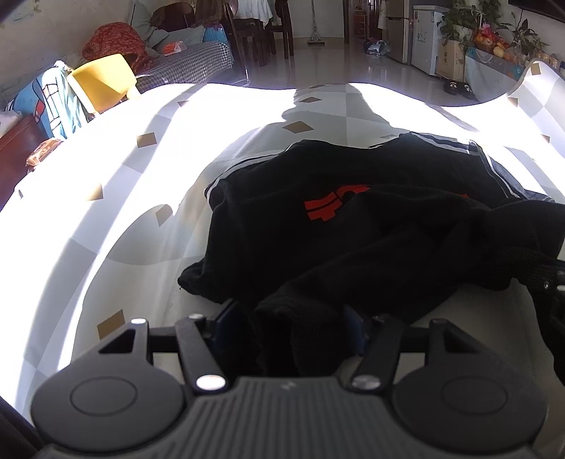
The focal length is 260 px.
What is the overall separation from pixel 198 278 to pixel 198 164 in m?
0.295

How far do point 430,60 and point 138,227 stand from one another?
104.13 inches

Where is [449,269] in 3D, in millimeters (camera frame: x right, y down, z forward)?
(106, 17, 150)

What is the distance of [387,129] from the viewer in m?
0.449

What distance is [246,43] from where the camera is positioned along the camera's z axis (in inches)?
71.70

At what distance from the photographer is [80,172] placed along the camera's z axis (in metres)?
0.367

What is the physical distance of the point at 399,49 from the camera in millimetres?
2198

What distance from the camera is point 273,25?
6.777 feet

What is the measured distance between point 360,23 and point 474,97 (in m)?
3.147

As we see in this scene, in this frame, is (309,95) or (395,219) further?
(309,95)

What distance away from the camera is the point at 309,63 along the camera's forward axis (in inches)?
91.28

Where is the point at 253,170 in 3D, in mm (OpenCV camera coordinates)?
(-39, -81, 282)

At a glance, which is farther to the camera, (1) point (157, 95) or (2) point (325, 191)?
(1) point (157, 95)

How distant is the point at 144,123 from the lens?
0.508m

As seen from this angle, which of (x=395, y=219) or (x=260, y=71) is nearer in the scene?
(x=395, y=219)

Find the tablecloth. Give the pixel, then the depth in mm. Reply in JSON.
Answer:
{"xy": [124, 198], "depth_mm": 378}

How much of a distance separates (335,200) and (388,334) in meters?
0.191

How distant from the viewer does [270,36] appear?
218.9 centimetres
